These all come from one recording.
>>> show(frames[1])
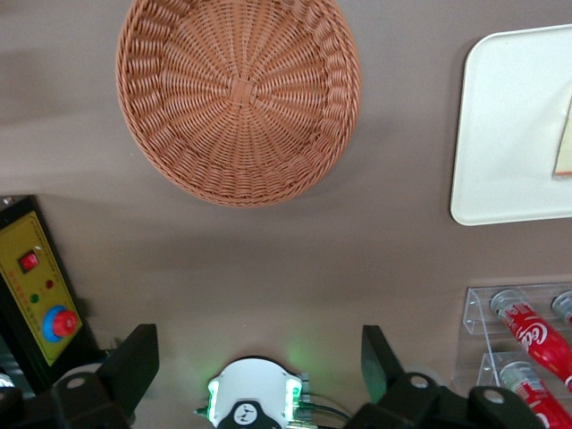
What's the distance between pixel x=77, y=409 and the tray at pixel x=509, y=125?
561 mm

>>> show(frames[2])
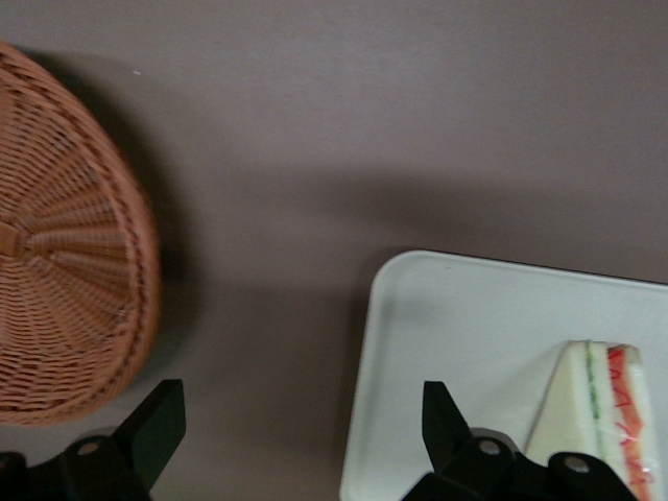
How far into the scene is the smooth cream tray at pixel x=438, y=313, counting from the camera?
308 mm

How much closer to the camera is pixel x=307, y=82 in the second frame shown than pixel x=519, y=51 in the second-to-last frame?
168 mm

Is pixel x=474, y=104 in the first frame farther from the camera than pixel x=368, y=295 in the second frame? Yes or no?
yes

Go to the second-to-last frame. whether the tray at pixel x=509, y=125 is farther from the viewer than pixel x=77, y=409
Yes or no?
yes

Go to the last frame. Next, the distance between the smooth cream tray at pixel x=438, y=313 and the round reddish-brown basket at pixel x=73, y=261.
286 mm

